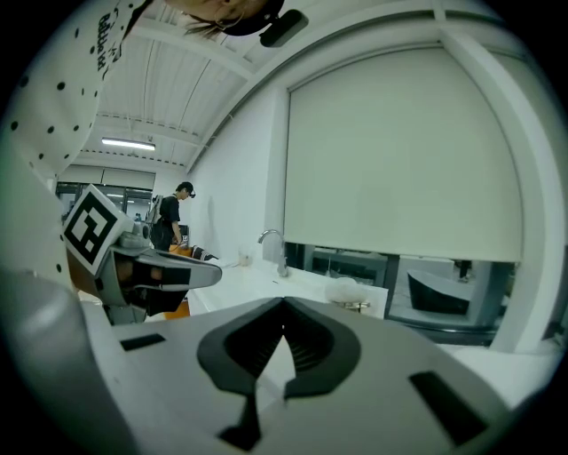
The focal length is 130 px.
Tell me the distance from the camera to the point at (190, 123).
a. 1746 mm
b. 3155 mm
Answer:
a.
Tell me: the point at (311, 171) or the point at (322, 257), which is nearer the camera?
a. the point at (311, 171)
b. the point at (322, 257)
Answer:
a.
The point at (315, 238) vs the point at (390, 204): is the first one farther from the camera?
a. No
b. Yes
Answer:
b.
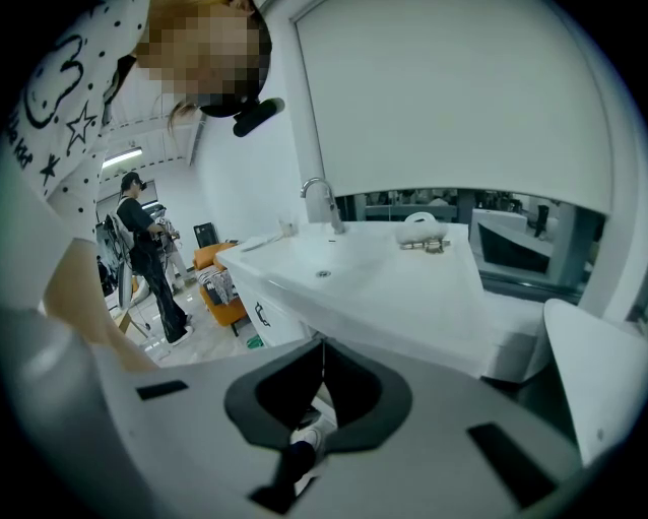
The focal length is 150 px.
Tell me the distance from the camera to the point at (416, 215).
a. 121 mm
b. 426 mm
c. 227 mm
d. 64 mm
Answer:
b.
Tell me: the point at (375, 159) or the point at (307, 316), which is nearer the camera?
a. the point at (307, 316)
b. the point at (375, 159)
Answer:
a.
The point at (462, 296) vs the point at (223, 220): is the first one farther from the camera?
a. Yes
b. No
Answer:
b.
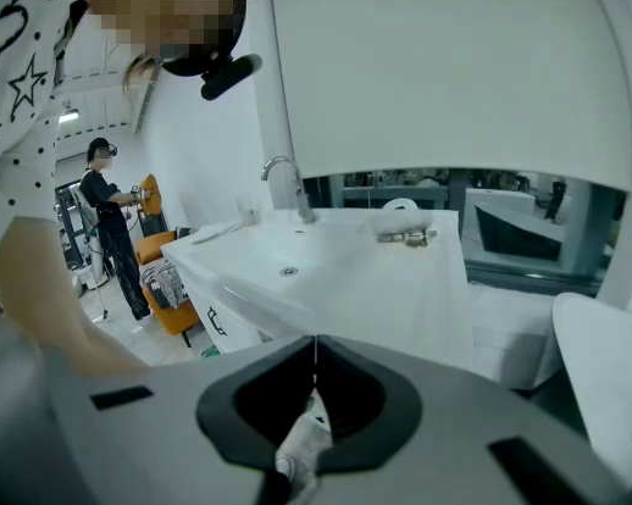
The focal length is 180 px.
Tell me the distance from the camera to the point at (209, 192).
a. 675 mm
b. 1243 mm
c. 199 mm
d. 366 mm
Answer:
b.
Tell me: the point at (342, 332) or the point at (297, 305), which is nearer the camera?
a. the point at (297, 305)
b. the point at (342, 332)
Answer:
b.
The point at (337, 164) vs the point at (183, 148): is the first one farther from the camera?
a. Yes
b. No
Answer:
b.
